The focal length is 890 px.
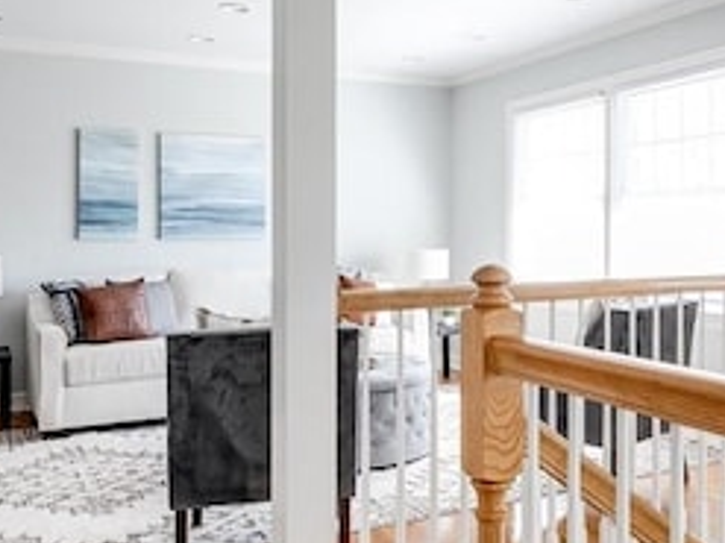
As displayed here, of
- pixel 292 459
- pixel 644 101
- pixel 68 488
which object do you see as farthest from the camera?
pixel 644 101

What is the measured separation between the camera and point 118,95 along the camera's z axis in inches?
246

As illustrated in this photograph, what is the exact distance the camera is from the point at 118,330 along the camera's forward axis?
549cm

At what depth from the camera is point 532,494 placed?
4.35ft

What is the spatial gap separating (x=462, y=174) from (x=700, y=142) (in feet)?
8.59

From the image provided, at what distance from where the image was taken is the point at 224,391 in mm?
2969

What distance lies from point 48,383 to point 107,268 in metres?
1.33

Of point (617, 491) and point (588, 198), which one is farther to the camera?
point (588, 198)

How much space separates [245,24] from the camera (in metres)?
5.42

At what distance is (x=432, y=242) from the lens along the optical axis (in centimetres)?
721

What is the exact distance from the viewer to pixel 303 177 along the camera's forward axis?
2225 millimetres

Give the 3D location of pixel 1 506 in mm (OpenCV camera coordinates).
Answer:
(-1489, 982, 3986)

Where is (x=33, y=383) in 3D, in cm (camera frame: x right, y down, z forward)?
(-187, 64, 545)

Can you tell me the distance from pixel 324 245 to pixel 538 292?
77 cm

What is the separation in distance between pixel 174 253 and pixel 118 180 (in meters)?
0.62

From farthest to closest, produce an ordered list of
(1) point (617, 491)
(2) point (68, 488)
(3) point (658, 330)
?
(2) point (68, 488) → (3) point (658, 330) → (1) point (617, 491)

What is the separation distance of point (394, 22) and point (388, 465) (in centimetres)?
280

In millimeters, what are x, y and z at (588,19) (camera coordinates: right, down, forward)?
(1345, -1493, 5073)

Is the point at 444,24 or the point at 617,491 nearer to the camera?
the point at 617,491

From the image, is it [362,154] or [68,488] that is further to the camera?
[362,154]

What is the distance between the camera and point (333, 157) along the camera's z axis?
2.28 meters

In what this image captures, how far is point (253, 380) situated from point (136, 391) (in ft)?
8.09

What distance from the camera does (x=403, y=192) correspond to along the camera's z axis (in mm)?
7071
